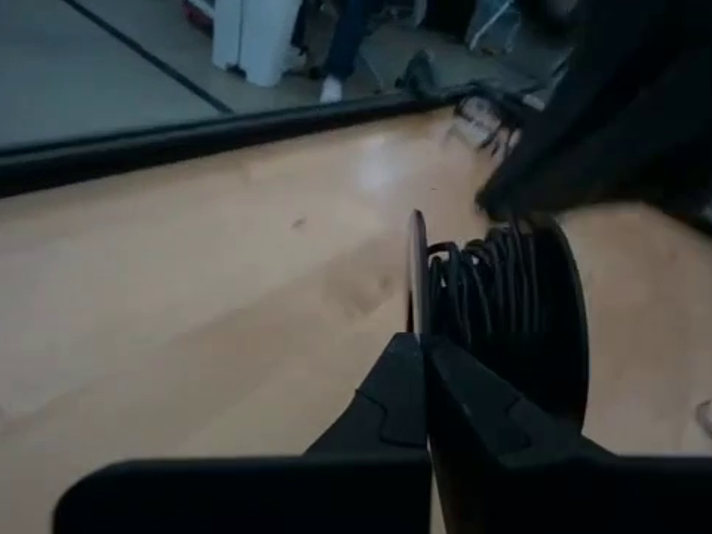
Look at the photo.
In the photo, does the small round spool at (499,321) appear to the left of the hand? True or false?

False.

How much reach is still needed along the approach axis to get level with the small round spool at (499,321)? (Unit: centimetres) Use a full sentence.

Counting only the direction the gripper points, the small round spool at (499,321) is ahead of the jaw tips by 1.7 cm.

